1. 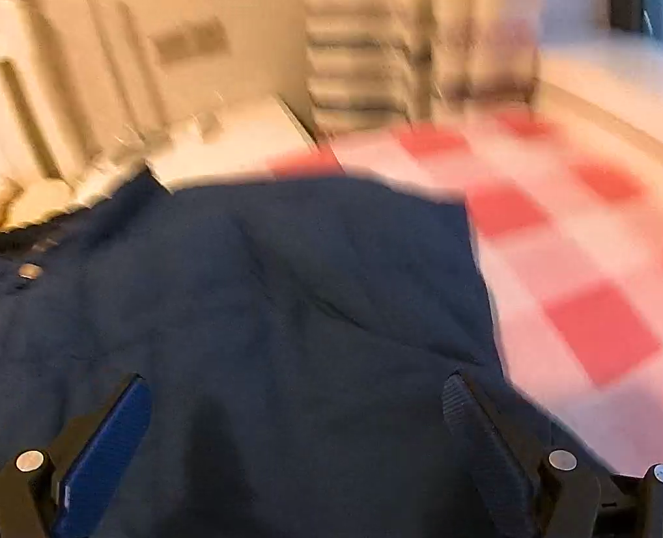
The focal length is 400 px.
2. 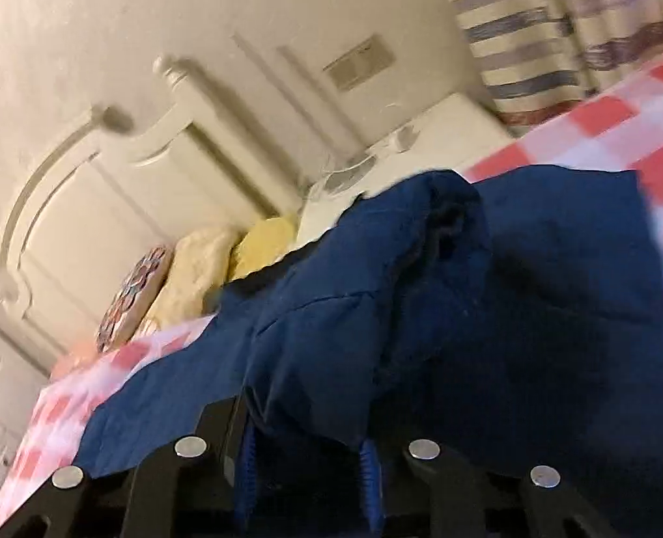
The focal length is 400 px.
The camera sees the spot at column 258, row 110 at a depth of 103.1 cm.
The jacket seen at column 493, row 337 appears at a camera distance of 17.8 cm.
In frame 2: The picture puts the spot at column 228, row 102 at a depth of 101.9 cm.
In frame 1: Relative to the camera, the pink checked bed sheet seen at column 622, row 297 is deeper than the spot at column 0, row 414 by 5.0 cm.
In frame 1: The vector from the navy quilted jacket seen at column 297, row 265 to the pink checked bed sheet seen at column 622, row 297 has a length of 18.6 cm.
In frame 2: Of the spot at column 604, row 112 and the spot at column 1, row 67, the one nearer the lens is the spot at column 604, row 112.
